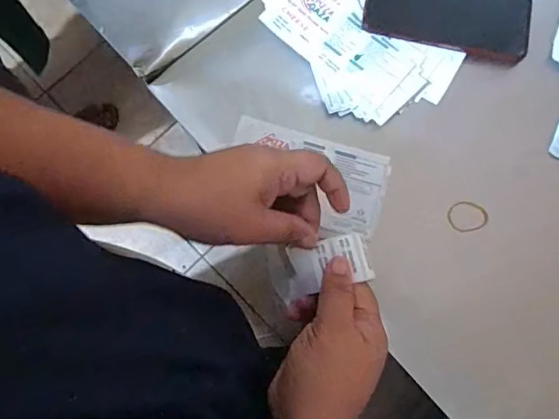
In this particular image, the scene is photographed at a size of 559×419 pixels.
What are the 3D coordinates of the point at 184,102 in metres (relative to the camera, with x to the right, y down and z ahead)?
(-0.093, -0.107, 0.485)

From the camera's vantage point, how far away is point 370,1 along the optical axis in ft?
1.59

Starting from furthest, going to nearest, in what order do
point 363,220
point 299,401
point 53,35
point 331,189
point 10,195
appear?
point 53,35, point 363,220, point 331,189, point 299,401, point 10,195

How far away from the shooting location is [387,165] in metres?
0.47

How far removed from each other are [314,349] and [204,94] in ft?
0.94

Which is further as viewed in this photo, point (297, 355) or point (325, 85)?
point (325, 85)

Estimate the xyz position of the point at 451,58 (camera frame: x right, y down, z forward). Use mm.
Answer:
(172, -150, 472)

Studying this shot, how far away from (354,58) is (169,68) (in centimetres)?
18.6

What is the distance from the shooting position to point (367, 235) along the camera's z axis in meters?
0.45

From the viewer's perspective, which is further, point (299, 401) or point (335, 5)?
point (335, 5)

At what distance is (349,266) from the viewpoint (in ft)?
1.13

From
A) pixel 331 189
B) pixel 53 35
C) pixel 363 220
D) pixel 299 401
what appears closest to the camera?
pixel 299 401

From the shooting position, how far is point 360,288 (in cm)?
34.2

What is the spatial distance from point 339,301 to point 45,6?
127.9cm

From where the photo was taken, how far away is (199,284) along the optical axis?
0.36 meters

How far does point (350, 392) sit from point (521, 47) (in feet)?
1.24

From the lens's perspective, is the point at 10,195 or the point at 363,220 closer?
the point at 10,195

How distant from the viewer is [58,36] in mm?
1304

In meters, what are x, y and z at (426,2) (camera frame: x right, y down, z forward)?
(0.149, -0.209, 0.480)

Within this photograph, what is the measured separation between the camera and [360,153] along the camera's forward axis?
46.6 cm

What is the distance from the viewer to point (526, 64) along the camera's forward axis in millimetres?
471

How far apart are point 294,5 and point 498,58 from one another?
0.696 ft

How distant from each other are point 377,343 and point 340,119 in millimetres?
229
